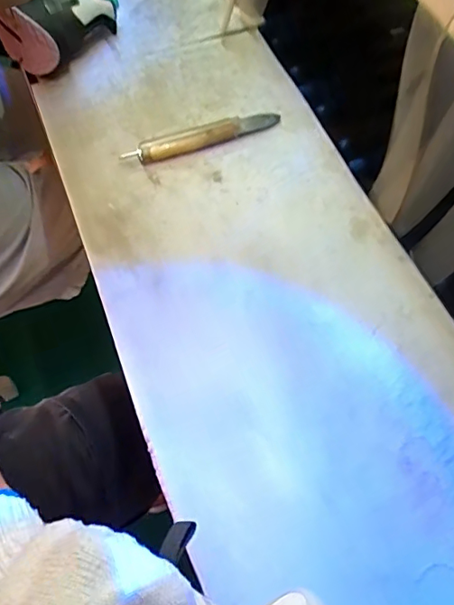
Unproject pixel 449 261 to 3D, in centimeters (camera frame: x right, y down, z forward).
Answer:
(20.7, -3.8, 49.3)

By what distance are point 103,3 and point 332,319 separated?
0.464 meters

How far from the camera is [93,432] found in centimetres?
58.2

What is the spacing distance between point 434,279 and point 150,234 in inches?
11.28

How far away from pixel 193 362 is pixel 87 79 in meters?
0.384

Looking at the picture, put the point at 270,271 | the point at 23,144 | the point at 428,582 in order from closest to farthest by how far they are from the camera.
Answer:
1. the point at 428,582
2. the point at 270,271
3. the point at 23,144

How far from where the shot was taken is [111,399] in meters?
0.602

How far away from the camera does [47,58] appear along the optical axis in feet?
1.973

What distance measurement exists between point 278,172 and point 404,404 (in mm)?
277

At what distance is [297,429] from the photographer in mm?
452

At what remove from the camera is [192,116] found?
612 millimetres

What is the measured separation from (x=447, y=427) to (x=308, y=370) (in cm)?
12.5

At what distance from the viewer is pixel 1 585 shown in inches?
7.98

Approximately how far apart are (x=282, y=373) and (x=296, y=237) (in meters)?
0.145

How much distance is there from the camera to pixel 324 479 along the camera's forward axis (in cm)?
43.5

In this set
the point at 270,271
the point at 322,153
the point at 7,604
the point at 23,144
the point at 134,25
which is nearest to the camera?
the point at 7,604

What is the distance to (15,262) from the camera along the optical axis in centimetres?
74.6

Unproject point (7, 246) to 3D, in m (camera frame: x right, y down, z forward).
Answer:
(-0.311, -0.079, 0.743)

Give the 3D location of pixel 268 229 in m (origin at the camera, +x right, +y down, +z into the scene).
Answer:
(0.043, -0.075, 0.542)

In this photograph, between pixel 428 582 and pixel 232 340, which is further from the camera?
pixel 232 340

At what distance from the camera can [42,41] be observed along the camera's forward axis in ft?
1.882

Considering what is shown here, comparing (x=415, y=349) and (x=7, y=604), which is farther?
(x=415, y=349)

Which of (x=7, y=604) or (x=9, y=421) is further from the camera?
(x=9, y=421)
